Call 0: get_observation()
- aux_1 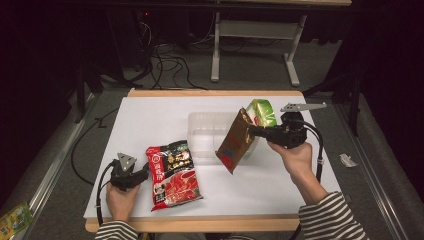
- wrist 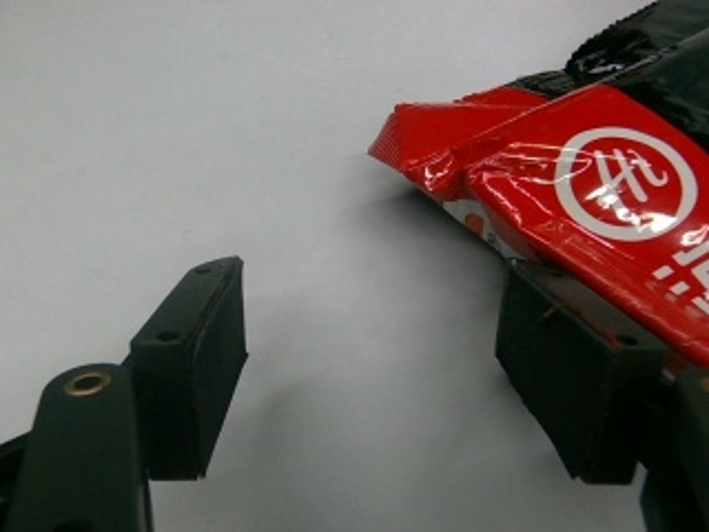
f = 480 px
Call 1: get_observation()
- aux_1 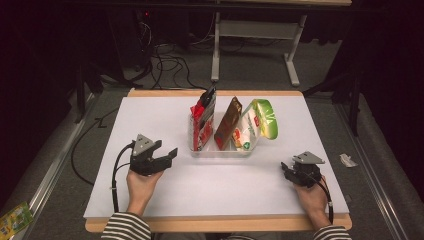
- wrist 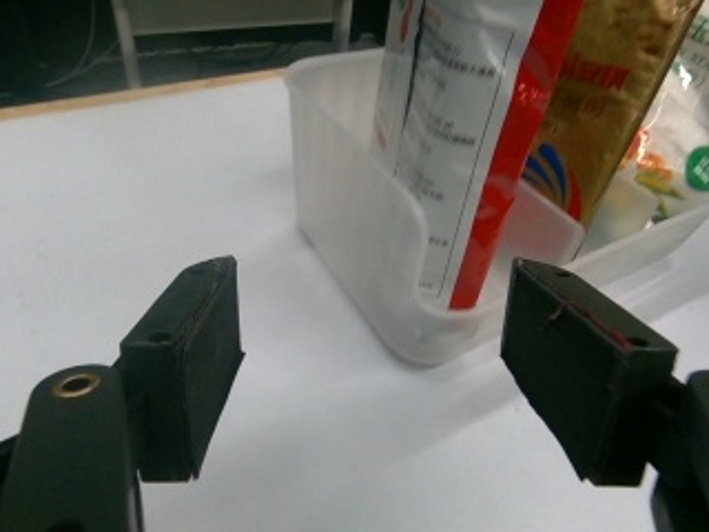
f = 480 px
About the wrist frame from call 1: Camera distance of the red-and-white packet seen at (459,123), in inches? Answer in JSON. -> {"answer_in": 6.1}
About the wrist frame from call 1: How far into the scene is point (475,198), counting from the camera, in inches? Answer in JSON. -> {"answer_in": 6.7}
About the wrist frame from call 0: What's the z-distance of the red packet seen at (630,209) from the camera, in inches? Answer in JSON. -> {"answer_in": 4.0}
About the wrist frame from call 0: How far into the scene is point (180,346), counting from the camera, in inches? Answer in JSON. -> {"answer_in": 2.7}
